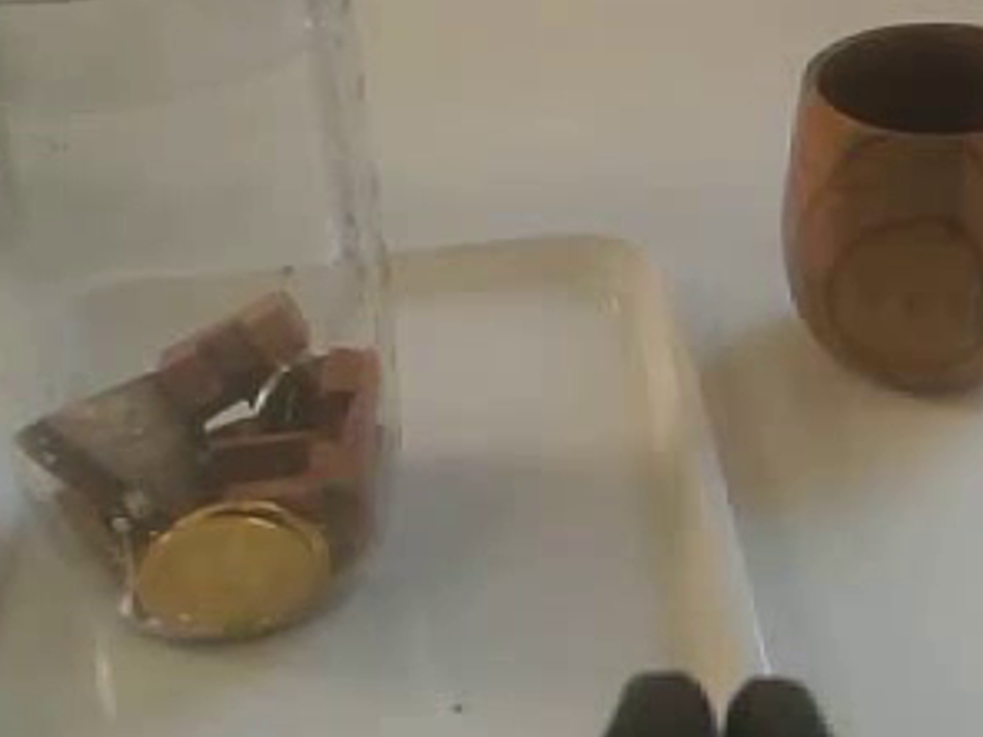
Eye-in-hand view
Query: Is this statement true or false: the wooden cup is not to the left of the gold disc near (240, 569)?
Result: True.
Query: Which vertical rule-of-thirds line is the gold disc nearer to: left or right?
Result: Left.
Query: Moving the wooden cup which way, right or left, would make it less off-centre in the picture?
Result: Left.
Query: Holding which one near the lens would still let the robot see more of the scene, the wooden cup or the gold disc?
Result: The gold disc.
